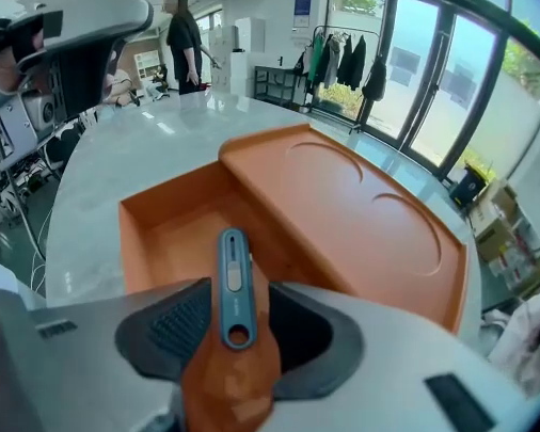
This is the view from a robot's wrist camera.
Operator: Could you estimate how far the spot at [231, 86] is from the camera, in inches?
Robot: 107.7 inches
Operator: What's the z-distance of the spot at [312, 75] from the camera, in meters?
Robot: 1.917 meters
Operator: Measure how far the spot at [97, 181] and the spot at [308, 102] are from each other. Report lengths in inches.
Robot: 127.7 inches
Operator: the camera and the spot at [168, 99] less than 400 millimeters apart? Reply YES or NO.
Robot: NO
